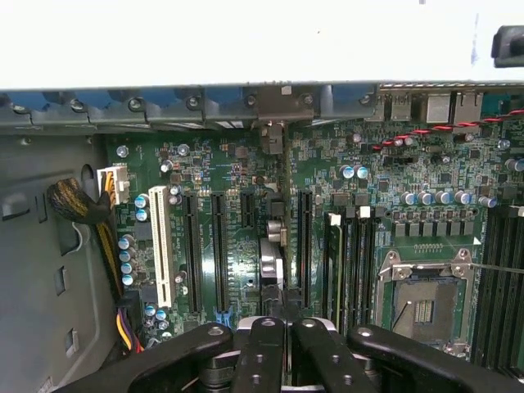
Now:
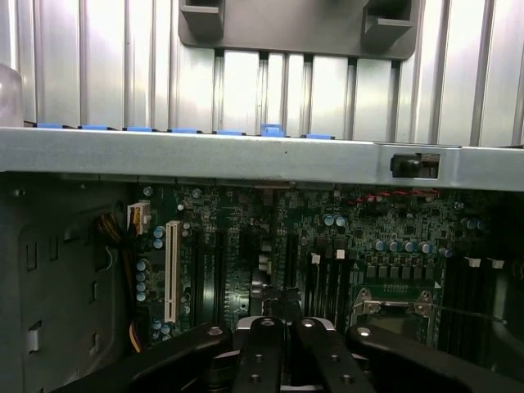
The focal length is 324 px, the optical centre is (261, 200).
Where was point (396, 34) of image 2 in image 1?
out of view
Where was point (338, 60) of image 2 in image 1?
out of view
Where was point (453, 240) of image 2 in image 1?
[496, 186]
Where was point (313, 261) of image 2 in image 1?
[333, 223]
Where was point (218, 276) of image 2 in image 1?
[218, 249]
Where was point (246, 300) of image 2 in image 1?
[253, 275]
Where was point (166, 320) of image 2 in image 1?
[160, 305]
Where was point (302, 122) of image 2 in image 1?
hidden
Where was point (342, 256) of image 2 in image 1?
[367, 214]
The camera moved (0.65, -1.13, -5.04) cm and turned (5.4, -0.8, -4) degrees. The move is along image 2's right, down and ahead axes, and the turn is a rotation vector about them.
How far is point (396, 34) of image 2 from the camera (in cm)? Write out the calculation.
Same point in image 1: out of view, so can't triangulate
Estimated depth ≈ 26.1 cm
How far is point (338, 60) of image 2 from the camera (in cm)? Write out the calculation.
Same point in image 1: out of view, so can't triangulate
Estimated depth ≈ 28.8 cm
